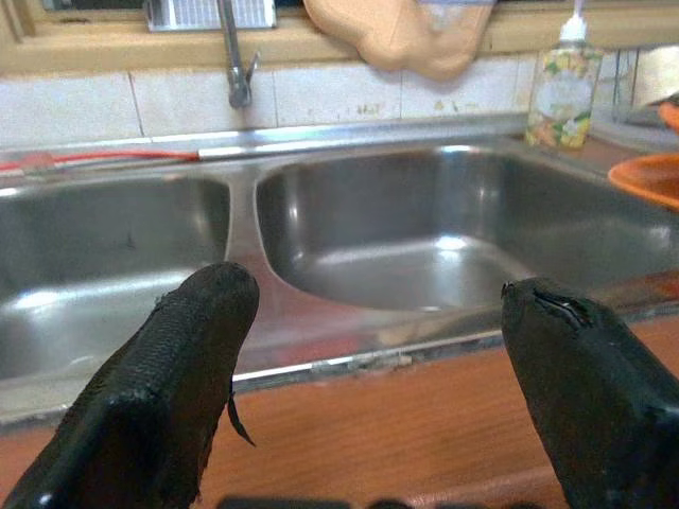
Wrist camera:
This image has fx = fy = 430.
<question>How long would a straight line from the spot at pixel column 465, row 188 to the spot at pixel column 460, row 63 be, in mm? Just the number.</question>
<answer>186</answer>
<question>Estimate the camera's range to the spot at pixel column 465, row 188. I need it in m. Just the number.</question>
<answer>0.586</answer>
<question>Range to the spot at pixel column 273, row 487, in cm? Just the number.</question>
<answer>14.2</answer>
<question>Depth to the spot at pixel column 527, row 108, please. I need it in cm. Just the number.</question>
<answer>67.8</answer>
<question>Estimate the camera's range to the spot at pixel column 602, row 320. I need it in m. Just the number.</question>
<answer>0.073</answer>
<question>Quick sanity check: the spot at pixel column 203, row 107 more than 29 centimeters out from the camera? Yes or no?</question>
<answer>Yes.</answer>
